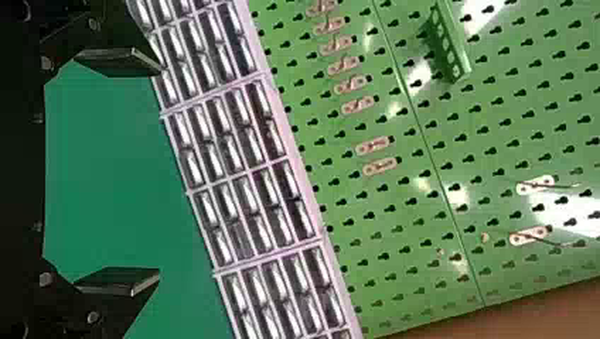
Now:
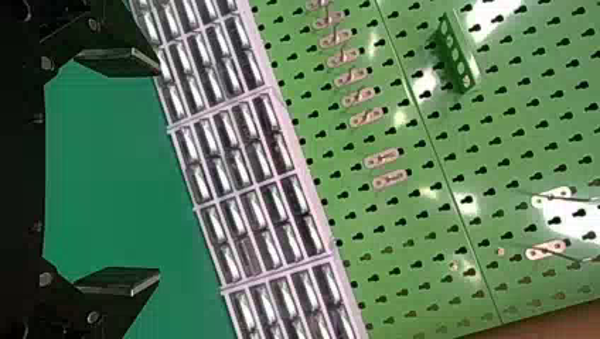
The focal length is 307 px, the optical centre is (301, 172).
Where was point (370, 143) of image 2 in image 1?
[361, 131]
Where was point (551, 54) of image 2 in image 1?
[539, 45]
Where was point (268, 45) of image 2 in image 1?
[261, 32]
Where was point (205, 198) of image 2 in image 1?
[198, 183]
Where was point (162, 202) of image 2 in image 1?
[155, 186]
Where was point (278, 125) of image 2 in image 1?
[270, 111]
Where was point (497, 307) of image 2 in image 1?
[480, 290]
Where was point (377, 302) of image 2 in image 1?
[365, 286]
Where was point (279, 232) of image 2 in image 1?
[271, 216]
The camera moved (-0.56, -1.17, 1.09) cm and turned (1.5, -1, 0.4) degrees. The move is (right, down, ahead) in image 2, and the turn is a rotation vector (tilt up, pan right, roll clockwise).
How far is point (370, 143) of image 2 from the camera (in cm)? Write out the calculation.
Match in image 1: (361, 131)
Lens distortion: small
Corrected for the turn = (361, 131) rotated by (-1.5, 1, -0.4) degrees = (366, 139)
Disparity in x = 366 - 370 = -4 px, too small to triangulate
Depth by eye ≈ 69.5 cm
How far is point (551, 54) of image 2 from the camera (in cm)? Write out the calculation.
Match in image 1: (539, 45)
Lens distortion: small
Corrected for the turn = (539, 45) rotated by (-1.5, 1, -0.4) degrees = (544, 51)
Disparity in x = 544 - 551 = -7 px, too small to triangulate
Depth by eye ≈ 64.2 cm
